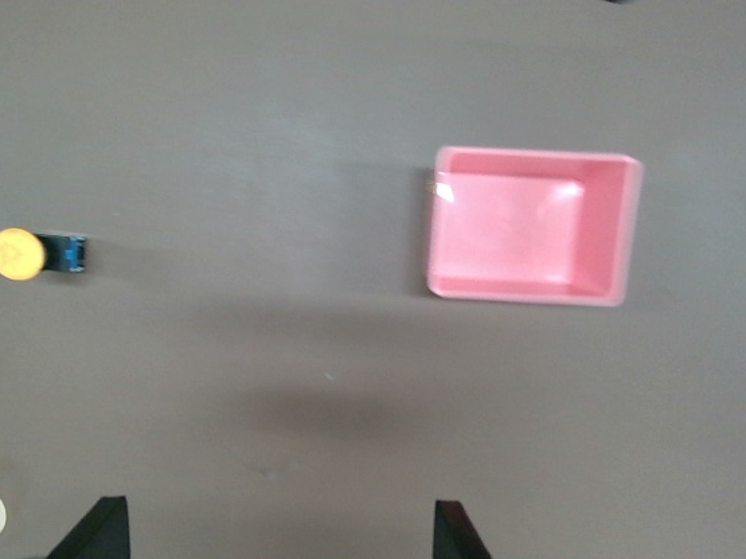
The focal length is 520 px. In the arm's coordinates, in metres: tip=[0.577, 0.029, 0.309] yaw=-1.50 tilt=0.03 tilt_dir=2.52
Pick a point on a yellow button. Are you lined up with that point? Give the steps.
Yellow button: pixel (16, 251)
Spot straight below the gripper: (311, 343)
Gap right in the image: about -0.216 m
Gap up in the image: about 0.084 m
Image right, in the arm's axes = (cos(yaw), sin(yaw)) = (cos(-1.50), sin(-1.50)) = (0.071, -0.997)
Image up, in the arm's axes = (-sin(yaw), cos(yaw)) = (0.997, 0.071)
Move = gap right * image right + gap up * image up = -0.216 * (0.071, -0.997) + 0.084 * (0.997, 0.071) = (0.068, 0.221) m
Goal = tip + move = (0.577, 0.029) + (0.068, 0.221) = (0.645, 0.250) m
Distance to move = sqrt(0.068^2 + 0.221^2) = 0.231 m
Lined up (within 0.02 m)? 0.231 >= 0.02, so no
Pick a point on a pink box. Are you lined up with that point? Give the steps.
Pink box: pixel (530, 225)
Spot straight below the gripper: (311, 343)
Gap right in the image: about 0.193 m
Gap up in the image: about 0.105 m
Image right, in the arm's axes = (cos(yaw), sin(yaw)) = (cos(-1.50), sin(-1.50)) = (0.071, -0.997)
Image up, in the arm's axes = (-sin(yaw), cos(yaw)) = (0.997, 0.071)
Move = gap right * image right + gap up * image up = 0.193 * (0.071, -0.997) + 0.105 * (0.997, 0.071) = (0.118, -0.185) m
Goal = tip + move = (0.577, 0.029) + (0.118, -0.185) = (0.695, -0.156) m
Distance to move = sqrt(0.118^2 + (-0.185)^2) = 0.219 m
Lined up (within 0.02 m)? 0.219 >= 0.02, so no
